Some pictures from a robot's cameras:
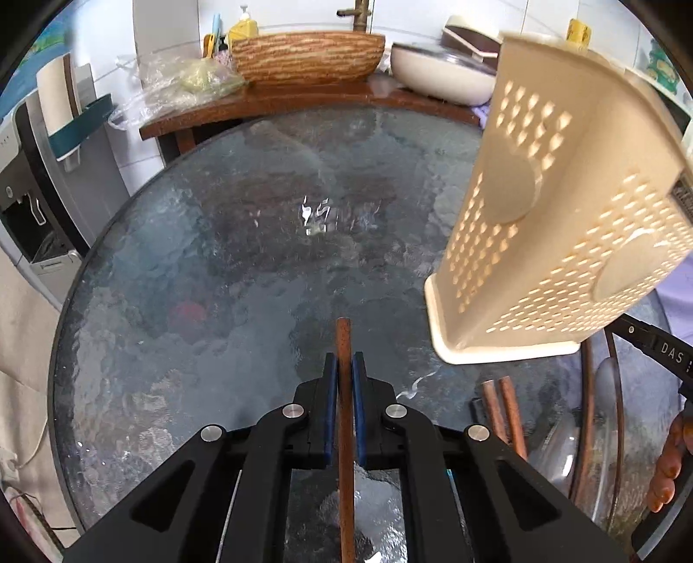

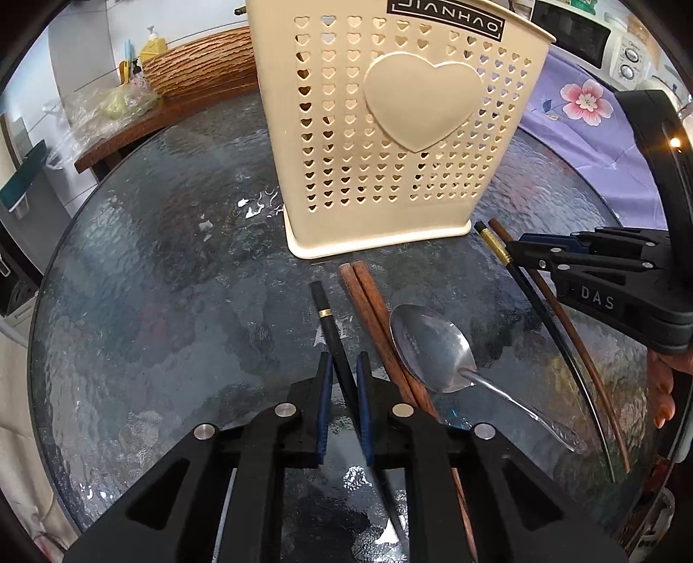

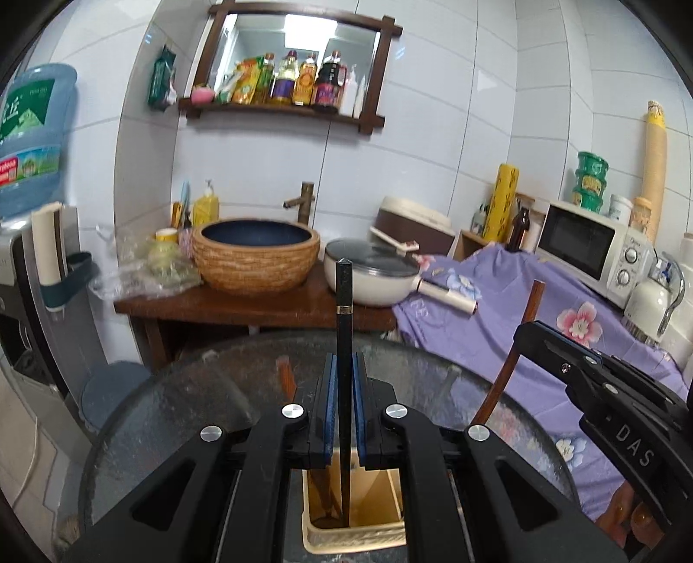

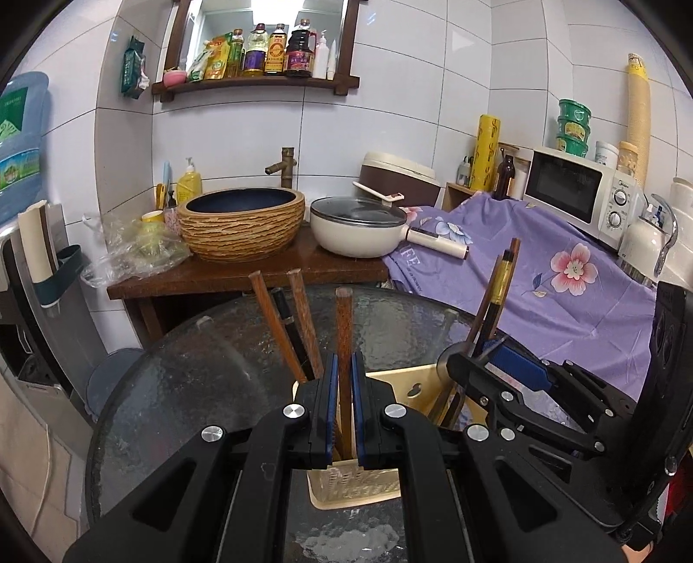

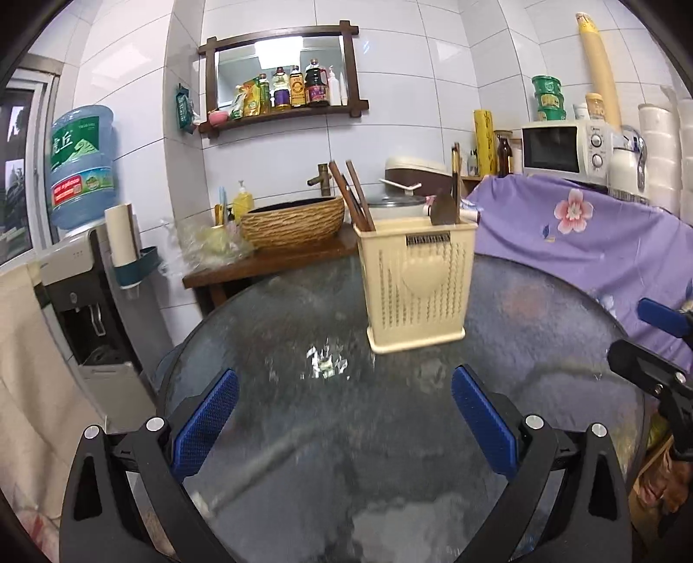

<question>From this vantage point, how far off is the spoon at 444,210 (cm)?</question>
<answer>Roughly 30.4 centimeters</answer>
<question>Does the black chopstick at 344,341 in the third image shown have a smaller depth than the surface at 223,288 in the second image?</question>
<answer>Yes</answer>
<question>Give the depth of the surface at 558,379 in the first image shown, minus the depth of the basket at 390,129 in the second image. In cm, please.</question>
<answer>3.7 centimeters</answer>
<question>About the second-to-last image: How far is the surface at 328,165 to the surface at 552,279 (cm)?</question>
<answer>Roughly 89.9 centimeters</answer>
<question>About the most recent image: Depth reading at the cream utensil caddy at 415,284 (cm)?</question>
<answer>Roughly 30.0 centimeters</answer>
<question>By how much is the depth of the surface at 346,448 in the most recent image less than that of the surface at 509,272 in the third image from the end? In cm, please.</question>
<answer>64.1 centimeters</answer>
